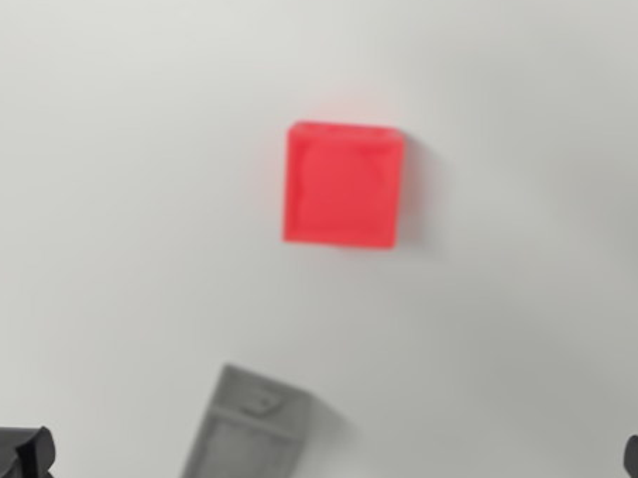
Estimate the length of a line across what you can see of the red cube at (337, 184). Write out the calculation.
Real size ≈ 5.3 cm
Edge pixels: (286, 181), (399, 189)
Apparent size = √((399 − 286)² + (189 − 181)²) = 113 px
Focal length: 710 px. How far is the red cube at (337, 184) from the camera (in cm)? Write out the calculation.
Depth = focal length × real size / apparent size = 710 × 5.3 / 113 = 33.3 cm
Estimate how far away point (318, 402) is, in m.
0.423
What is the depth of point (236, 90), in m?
0.375
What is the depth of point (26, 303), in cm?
40.6
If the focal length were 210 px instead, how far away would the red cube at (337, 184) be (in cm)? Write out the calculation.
Depth = focal length × real size / apparent size = 210 × 5.3 / 113 = 9.8 cm
